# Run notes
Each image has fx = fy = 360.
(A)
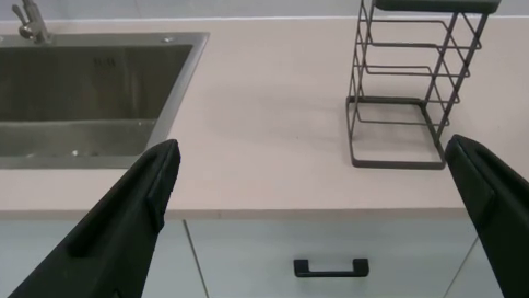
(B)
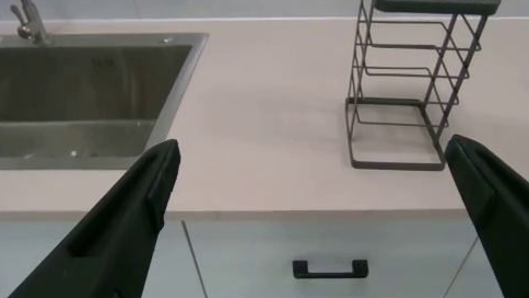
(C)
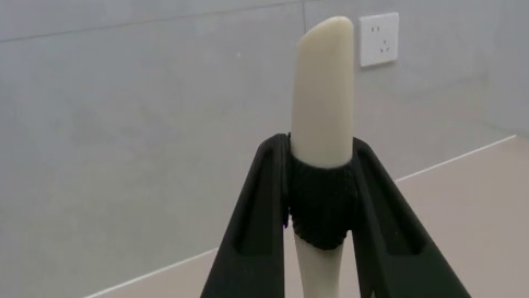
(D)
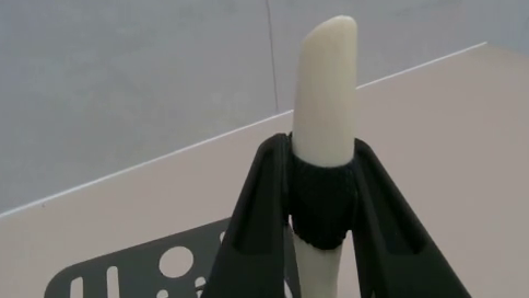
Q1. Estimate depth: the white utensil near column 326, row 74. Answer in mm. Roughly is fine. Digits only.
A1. 82

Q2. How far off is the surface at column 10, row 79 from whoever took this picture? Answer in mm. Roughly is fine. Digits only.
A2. 396

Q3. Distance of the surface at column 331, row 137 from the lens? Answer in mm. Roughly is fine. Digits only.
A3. 87

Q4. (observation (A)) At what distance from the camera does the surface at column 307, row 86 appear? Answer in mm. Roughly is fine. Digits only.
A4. 595

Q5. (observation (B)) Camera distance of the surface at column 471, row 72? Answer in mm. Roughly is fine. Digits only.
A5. 617

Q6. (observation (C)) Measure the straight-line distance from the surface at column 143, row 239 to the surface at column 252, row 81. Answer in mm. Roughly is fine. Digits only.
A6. 261

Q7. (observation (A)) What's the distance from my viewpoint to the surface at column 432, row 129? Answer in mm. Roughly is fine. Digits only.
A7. 477

